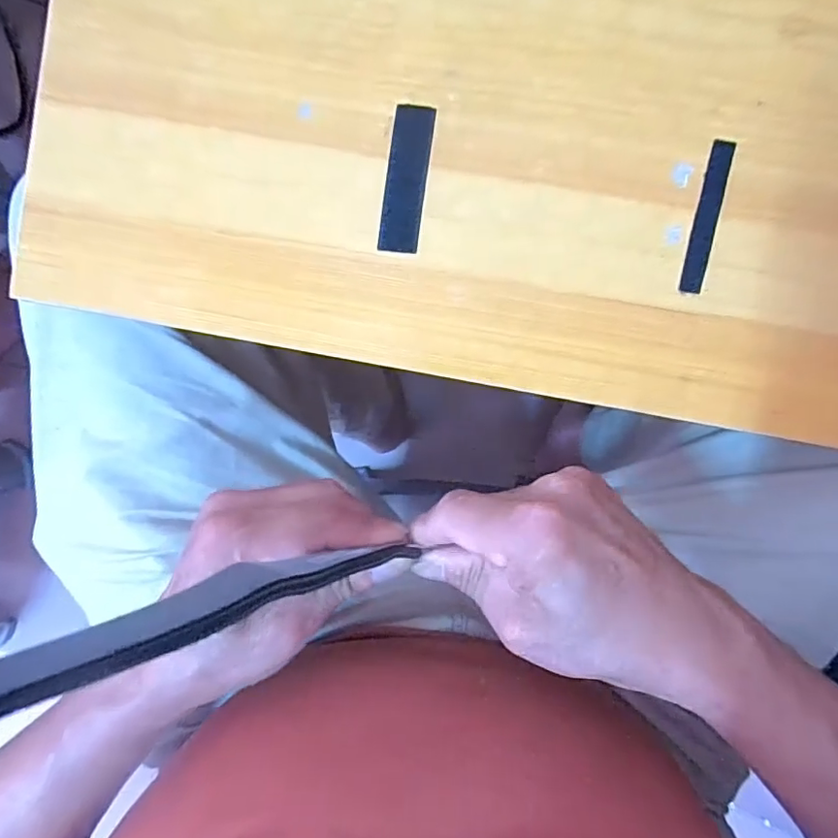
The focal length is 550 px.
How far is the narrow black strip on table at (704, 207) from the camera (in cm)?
26.0
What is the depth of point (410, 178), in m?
0.264
